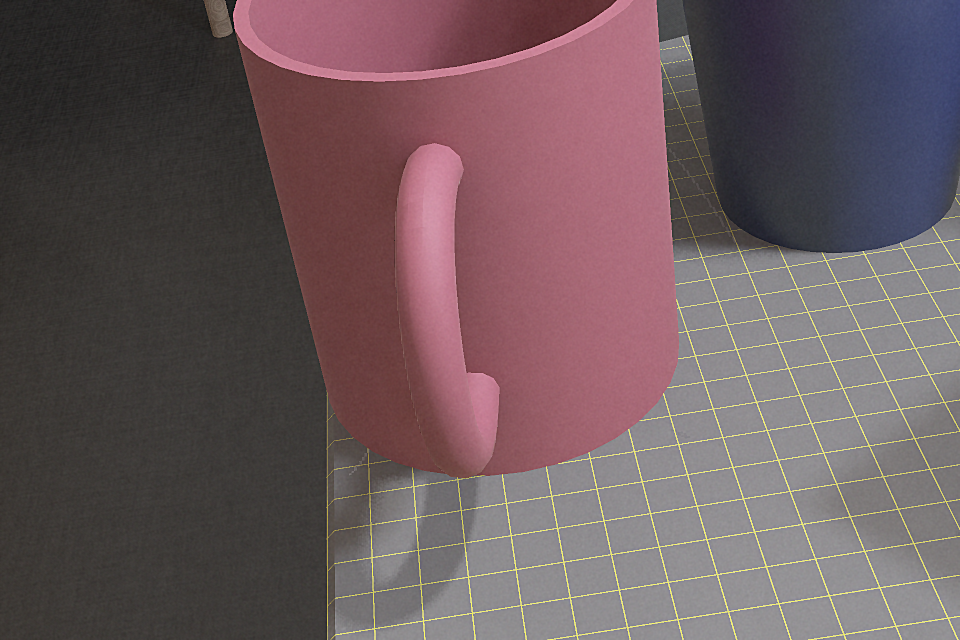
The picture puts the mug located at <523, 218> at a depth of 267 mm.
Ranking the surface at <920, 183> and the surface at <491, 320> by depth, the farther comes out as the surface at <920, 183>.
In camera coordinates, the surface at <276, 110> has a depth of 269 mm.
